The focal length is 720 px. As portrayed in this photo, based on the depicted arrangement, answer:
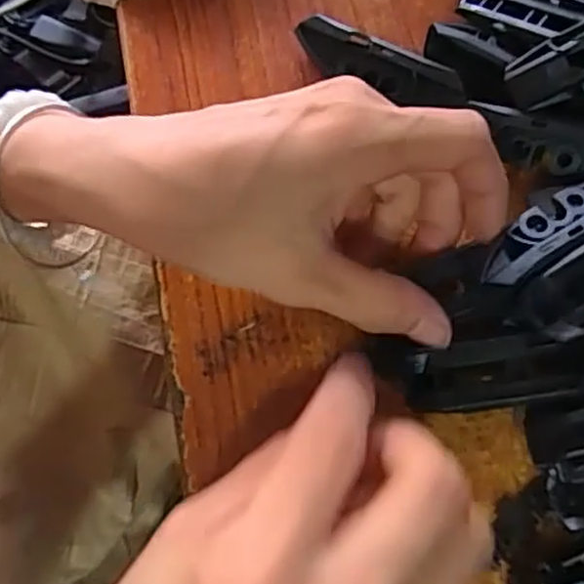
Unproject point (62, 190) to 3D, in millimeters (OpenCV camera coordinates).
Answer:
(-69, -33, 224)

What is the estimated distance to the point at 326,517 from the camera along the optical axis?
0.582ft

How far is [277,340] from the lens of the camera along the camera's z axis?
26.1 centimetres

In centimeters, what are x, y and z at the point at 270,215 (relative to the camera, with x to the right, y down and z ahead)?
(-0.6, -2.3, 20.5)

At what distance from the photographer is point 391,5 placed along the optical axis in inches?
11.50

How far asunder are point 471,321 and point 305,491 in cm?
9.6

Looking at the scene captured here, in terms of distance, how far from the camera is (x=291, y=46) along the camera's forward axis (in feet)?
0.96

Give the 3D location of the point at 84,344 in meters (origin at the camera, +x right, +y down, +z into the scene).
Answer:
(-0.126, 0.028, 0.465)

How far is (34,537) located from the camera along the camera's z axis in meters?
0.50

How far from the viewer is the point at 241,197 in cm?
20.2

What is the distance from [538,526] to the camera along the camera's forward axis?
0.781ft

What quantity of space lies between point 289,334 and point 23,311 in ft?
0.90

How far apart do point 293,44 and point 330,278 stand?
0.414 ft

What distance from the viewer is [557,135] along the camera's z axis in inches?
9.49

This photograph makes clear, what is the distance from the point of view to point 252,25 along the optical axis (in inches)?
11.60
